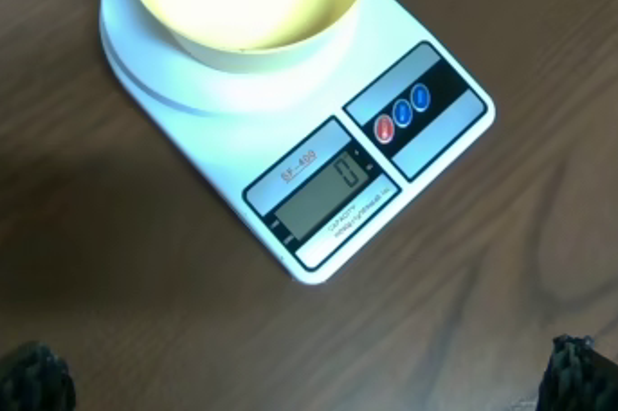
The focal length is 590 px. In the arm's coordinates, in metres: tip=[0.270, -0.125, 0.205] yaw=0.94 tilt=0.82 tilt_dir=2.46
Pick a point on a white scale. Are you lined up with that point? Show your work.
White scale: at (319, 139)
Spot straight below the gripper: (284, 389)
Error right in the picture ≈ 0.016 m
Error up in the picture ≈ 0.127 m
Picture right, in the arm's axes = (cos(yaw), sin(yaw)) = (cos(0.94), sin(0.94)) = (0.590, 0.808)
Picture up, in the arm's axes = (-sin(yaw), cos(yaw)) = (-0.808, 0.590)
Move = error right × picture right + error up × picture up = 0.016 × (0.590, 0.808) + 0.127 × (-0.808, 0.590) = (-0.093, 0.088) m
New position = tip + move = (0.270, -0.125) + (-0.093, 0.088) = (0.177, -0.037) m
Length of the move = √((-0.093)² + 0.088²) = 0.128 m
Lined up (within 0.02 m)? 0.128 ≥ 0.02, so no
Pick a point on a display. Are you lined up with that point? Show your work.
Display: at (339, 179)
Spot straight below the gripper: (284, 389)
Error right in the picture ≈ 0.027 m
Error up in the picture ≈ 0.106 m
Picture right, in the arm's axes = (cos(yaw), sin(yaw)) = (cos(0.94), sin(0.94)) = (0.590, 0.808)
Picture up, in the arm's axes = (-sin(yaw), cos(yaw)) = (-0.808, 0.590)
Move = error right × picture right + error up × picture up = 0.027 × (0.590, 0.808) + 0.106 × (-0.808, 0.590) = (-0.070, 0.084) m
New position = tip + move = (0.270, -0.125) + (-0.070, 0.084) = (0.200, -0.041) m
Length of the move = √((-0.070)² + 0.084²) = 0.109 m
Lined up (within 0.02 m)? 0.109 ≥ 0.02, so no
